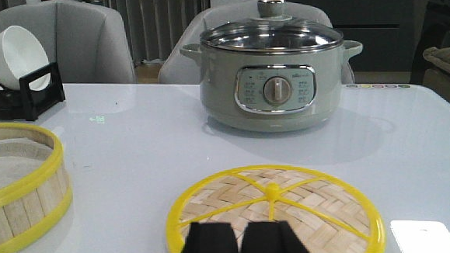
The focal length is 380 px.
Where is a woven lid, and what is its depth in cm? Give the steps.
Location: (335, 221)
Endpoints: (175, 203), (384, 240)
Span in the image = √((384 − 175)² + (240 − 203)²) = 212 px
True span ≈ 21.3 cm
Depth = focal length × true span ÷ span in the image = 380 × 21.3 ÷ 212 = 38.2 cm
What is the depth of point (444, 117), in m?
0.685
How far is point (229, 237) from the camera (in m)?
0.107
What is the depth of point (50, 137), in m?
0.472
